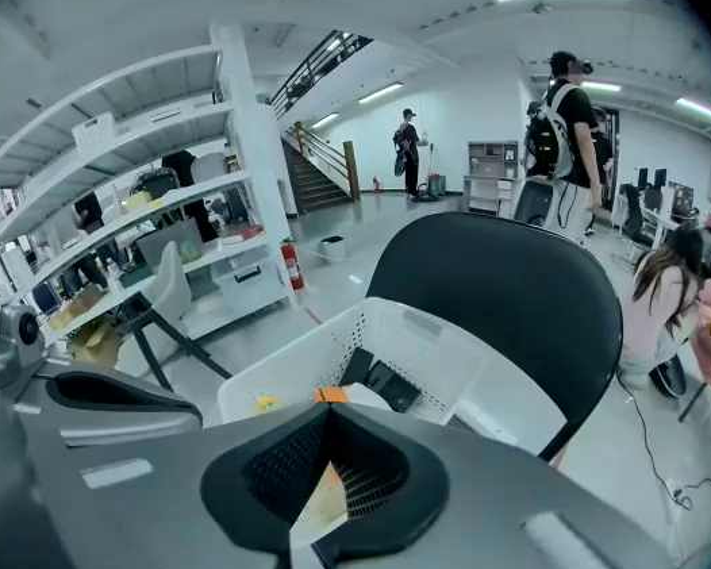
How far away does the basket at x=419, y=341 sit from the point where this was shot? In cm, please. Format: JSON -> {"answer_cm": 36.7}
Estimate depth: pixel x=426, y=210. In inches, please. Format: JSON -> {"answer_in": 118.6}
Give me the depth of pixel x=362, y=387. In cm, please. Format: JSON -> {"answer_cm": 30.1}
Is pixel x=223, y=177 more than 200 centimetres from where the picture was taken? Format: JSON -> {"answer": false}
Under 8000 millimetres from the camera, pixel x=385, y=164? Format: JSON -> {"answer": true}
